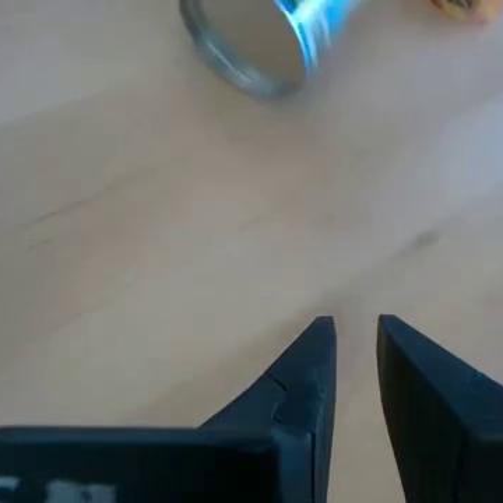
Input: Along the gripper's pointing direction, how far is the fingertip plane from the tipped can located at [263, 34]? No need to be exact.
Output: Approximately 12 centimetres
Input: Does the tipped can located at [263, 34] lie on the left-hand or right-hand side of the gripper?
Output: Left
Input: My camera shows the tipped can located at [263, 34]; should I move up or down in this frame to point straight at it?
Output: Up
